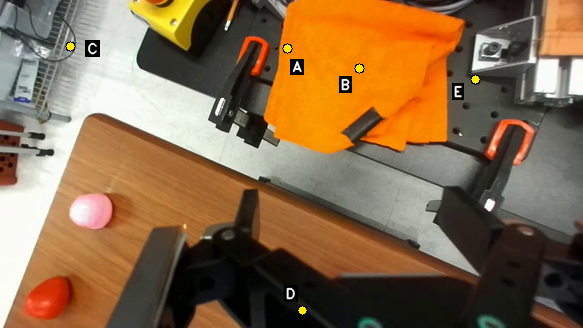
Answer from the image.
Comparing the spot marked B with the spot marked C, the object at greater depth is the spot marked C.
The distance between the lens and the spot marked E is 0.318 m.
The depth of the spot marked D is 0.077 m.
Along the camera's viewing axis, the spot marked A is 0.345 m out.
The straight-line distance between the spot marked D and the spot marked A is 0.308 m.
